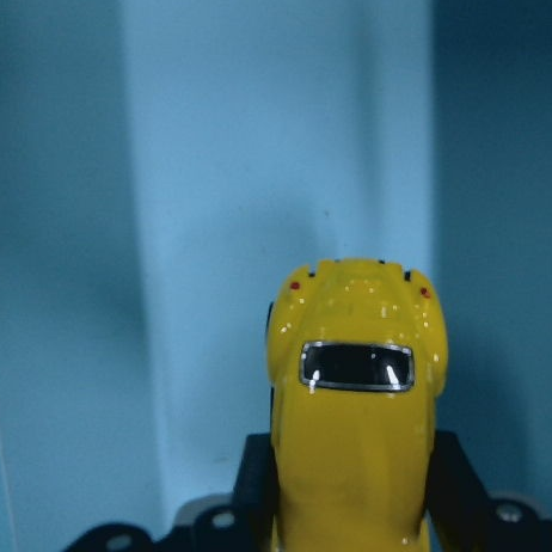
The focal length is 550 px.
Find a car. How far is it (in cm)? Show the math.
Location: (354, 386)
Endpoints: (271, 405), (434, 405)
Size in pixels = 434 − 271 = 163 px
Actual size ≈ 4.1 cm
Distance from the camera = focal length × actual size ÷ size in pixels = 550 × 4.1 ÷ 163 = 13.8 cm
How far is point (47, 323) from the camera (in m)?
0.192
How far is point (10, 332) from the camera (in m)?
0.192
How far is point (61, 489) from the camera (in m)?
0.205
